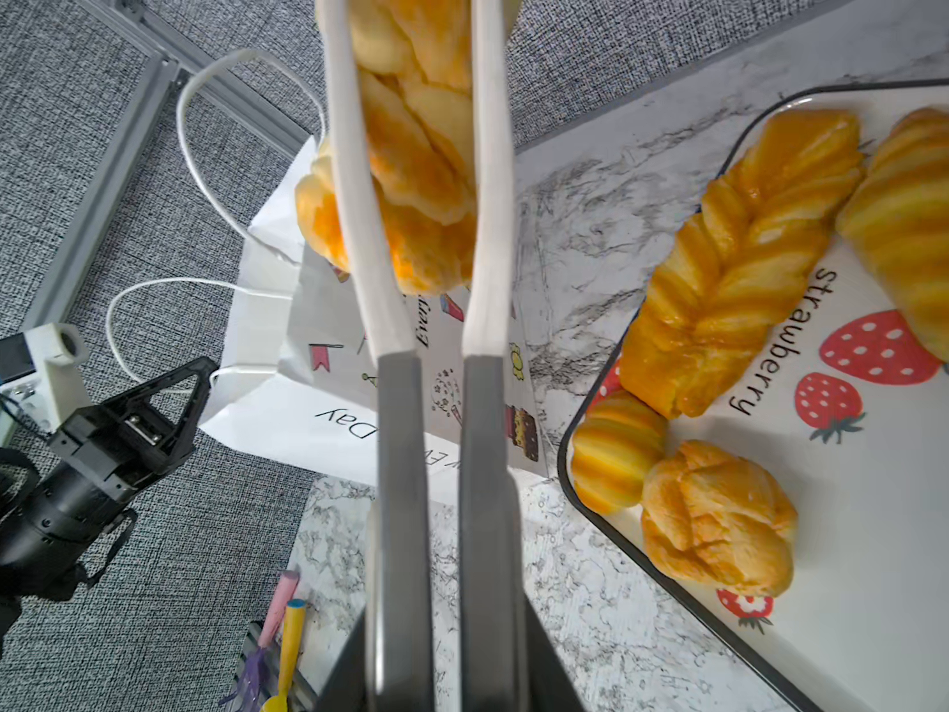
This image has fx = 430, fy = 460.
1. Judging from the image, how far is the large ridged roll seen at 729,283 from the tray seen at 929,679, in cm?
Approx. 23 centimetres
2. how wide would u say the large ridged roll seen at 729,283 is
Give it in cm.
Approx. 9 centimetres
